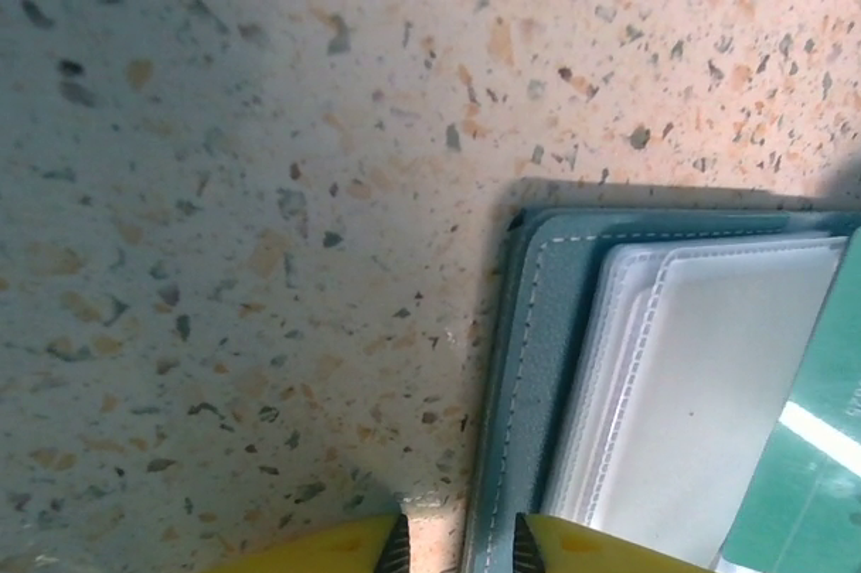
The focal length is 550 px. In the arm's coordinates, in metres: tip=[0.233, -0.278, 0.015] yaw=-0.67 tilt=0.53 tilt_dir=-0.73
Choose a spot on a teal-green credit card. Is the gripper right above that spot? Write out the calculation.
Teal-green credit card: pixel (836, 440)
Going straight down, the gripper lands at: (445, 520)
Offset right in the image ~ 0.080 m
Offset up in the image ~ 0.000 m
Image right, in the arm's axes = (cos(yaw), sin(yaw)) = (cos(-0.67), sin(-0.67)) = (0.784, -0.621)
Image up, in the arm's axes = (-sin(yaw), cos(yaw)) = (0.621, 0.784)
Move = offset right * image right + offset up * image up = 0.080 * (0.784, -0.621) + 0.000 * (0.621, 0.784) = (0.063, -0.050) m
Goal = tip + move = (0.233, -0.278) + (0.063, -0.050) = (0.296, -0.328) m
Distance to move = sqrt(0.063**2 + (-0.050)**2) = 0.080 m
Lined up (within 0.02 m)? 0.080 >= 0.02, so no
